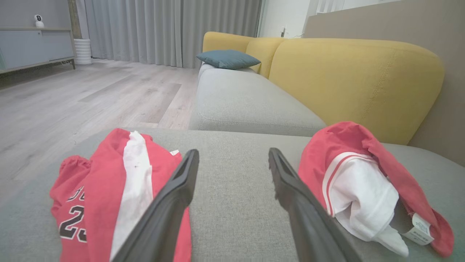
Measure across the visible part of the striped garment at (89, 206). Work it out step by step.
Actual span ≈ 18.9 cm
Edge pixels: (62, 246), (141, 134)
Span in pixels = √((141 - 62)² + (246 - 134)²) = 137 px
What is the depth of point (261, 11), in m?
3.08
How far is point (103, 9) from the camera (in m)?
2.88
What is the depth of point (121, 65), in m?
2.85
